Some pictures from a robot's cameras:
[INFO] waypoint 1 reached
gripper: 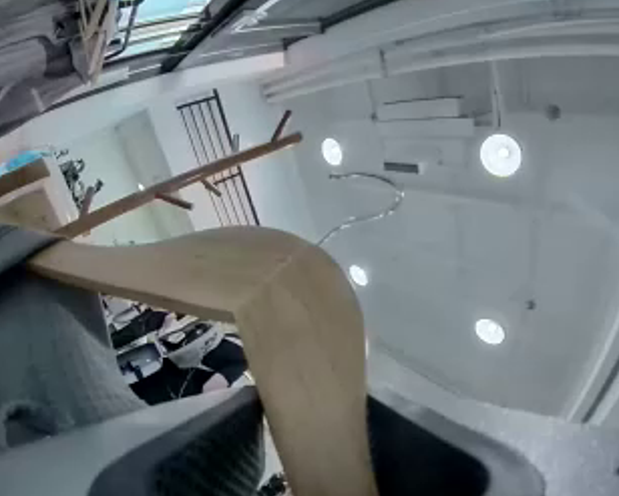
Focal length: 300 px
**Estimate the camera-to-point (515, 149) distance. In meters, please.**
2.99

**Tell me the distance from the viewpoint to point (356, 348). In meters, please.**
0.10

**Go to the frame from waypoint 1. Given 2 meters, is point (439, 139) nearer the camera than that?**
No.

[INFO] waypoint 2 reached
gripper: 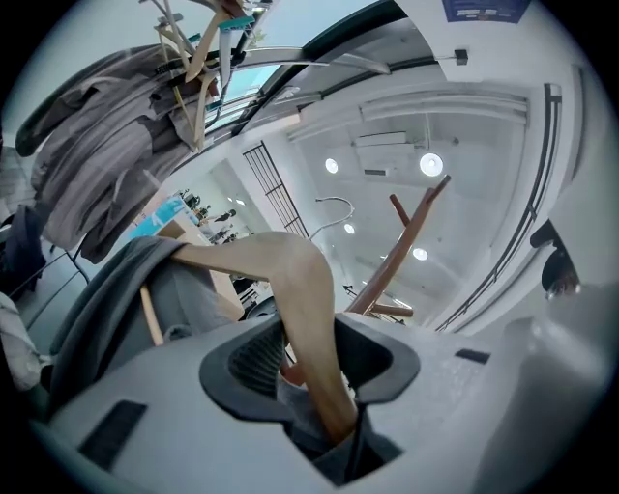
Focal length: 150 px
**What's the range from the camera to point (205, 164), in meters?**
2.56

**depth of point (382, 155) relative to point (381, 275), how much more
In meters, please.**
2.90

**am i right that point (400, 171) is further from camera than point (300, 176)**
No.

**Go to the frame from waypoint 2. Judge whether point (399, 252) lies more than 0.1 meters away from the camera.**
Yes.

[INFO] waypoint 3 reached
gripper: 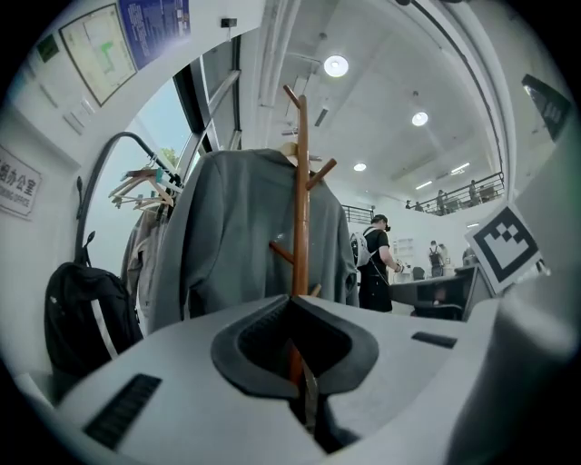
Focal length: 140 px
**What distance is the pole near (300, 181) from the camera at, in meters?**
0.32

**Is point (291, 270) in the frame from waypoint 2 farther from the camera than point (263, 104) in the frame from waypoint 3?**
No.

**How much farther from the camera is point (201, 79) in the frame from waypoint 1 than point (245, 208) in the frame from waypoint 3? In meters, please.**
3.50

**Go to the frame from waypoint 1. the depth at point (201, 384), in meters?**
1.81

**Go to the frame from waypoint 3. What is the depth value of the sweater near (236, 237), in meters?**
0.23

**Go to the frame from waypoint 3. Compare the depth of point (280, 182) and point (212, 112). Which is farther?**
point (212, 112)

